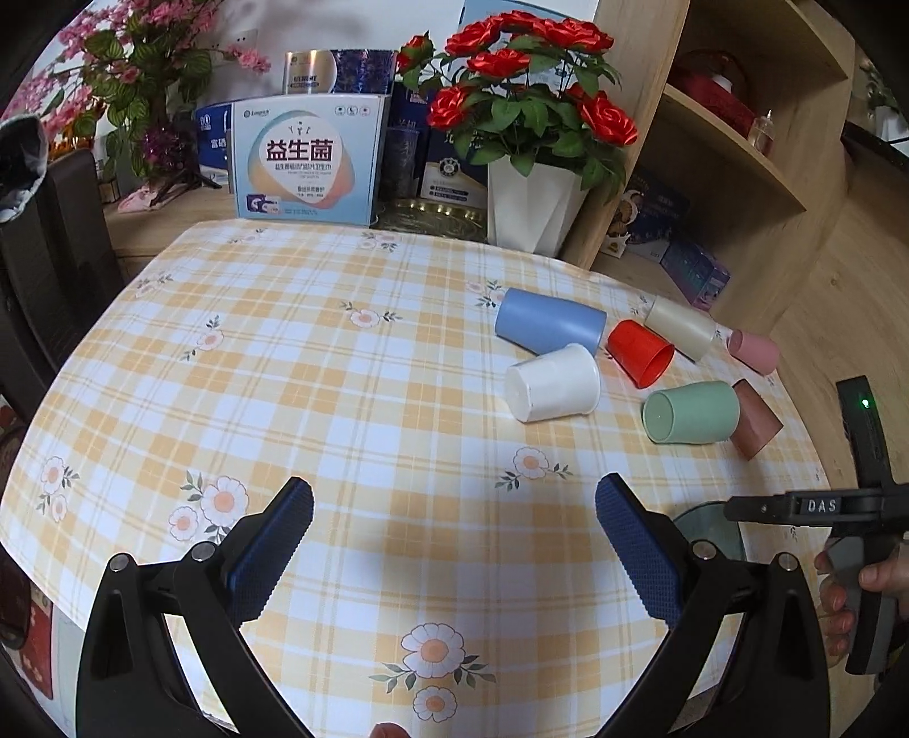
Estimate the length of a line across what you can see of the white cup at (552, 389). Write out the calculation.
Physical span ≈ 5.5 cm
Endpoints: (547, 354), (557, 417)
Span in the image = √((557 - 547)² + (417 - 354)²) = 64 px
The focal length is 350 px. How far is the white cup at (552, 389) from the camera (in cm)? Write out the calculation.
Distance = focal length × physical span / span in the image = 350 × 5.5 / 64 = 30.1 cm
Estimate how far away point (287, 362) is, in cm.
29.9
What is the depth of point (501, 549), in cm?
22.7
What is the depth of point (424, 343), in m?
0.351
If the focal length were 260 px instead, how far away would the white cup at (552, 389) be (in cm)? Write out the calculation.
Distance = focal length × physical span / span in the image = 260 × 5.5 / 64 = 22.3 cm
